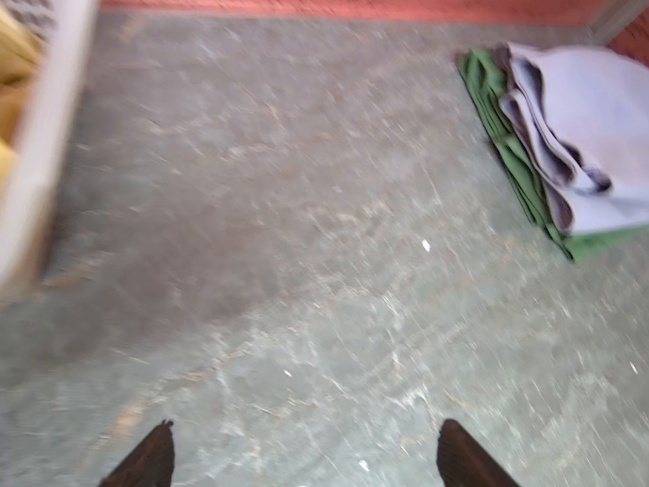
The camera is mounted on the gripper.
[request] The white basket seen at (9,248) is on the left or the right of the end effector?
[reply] left
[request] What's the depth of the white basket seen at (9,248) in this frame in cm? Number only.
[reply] 14.3
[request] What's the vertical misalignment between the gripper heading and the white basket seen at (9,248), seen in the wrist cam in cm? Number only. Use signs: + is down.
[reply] -2.3
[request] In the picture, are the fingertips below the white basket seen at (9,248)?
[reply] yes
